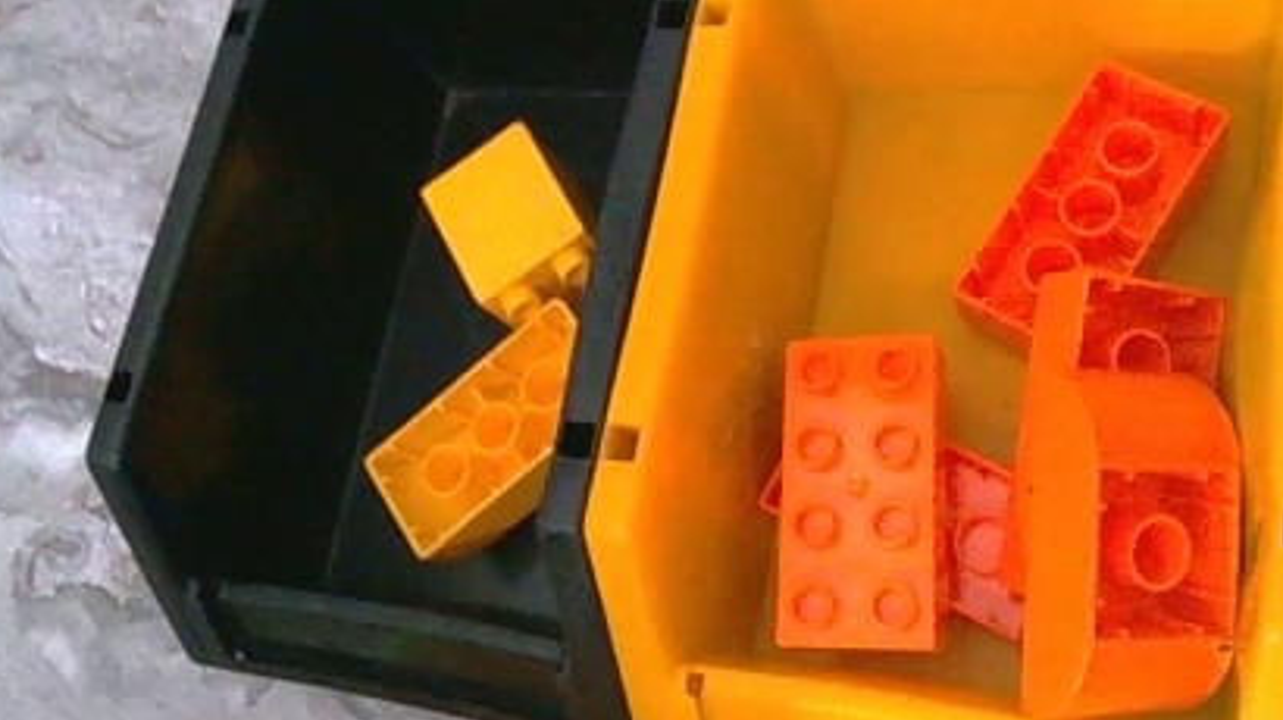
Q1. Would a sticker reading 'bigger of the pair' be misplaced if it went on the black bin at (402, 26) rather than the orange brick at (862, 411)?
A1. no

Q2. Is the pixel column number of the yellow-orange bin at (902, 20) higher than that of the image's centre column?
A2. yes

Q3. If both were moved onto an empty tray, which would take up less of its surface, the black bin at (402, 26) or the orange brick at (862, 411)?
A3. the orange brick

